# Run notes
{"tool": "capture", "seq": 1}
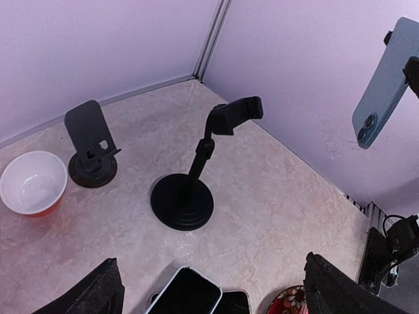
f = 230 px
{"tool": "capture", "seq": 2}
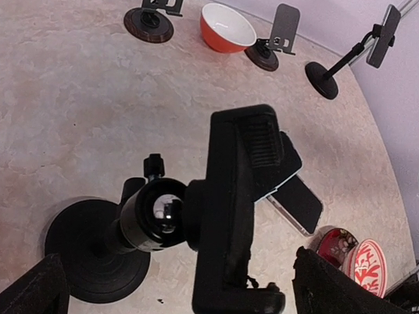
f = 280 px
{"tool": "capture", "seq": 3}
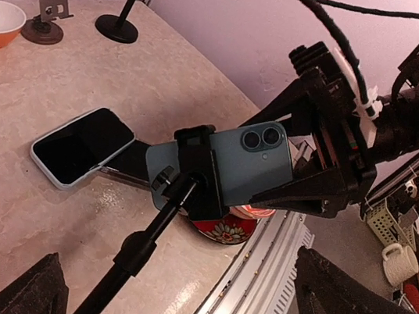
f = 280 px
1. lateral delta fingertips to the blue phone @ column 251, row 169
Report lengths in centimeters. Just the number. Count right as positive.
5.4
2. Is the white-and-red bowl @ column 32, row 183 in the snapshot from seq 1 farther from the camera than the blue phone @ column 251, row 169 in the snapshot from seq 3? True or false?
true
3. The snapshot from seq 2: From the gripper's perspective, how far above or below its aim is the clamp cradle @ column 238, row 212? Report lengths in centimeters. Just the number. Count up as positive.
2.8
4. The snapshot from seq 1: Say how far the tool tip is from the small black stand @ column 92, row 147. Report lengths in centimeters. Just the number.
31.2
